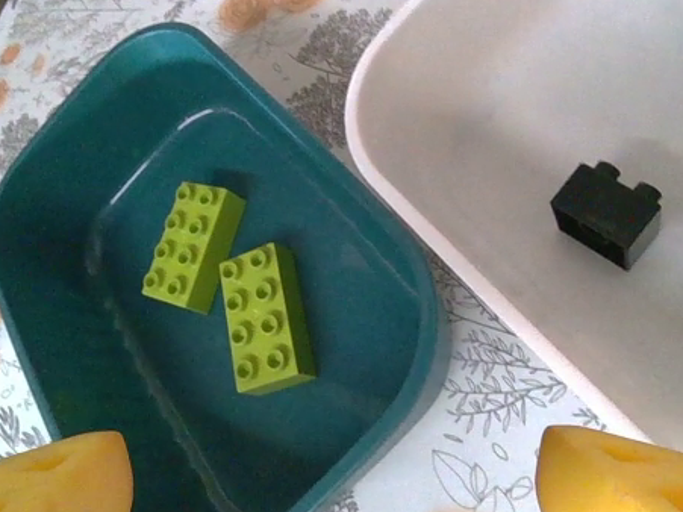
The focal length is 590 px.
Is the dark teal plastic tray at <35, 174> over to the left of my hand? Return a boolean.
true
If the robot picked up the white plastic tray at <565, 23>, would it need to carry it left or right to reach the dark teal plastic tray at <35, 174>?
left
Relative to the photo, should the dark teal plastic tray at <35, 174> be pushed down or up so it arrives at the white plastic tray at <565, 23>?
up
